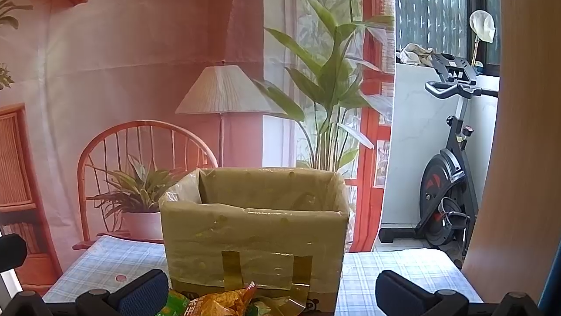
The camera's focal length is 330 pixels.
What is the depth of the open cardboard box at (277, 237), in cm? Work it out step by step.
True size: about 28.7 cm
Endpoints: (161, 222), (344, 247)
Size in the image = sqrt((344 - 161)^2 + (247 - 222)^2) = 185 px
Distance from the camera = focal length * true size / size in the image = 330 * 28.7 / 185 = 51.2 cm
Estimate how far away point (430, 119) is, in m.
1.71
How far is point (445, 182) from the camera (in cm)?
140.7
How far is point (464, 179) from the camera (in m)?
1.28
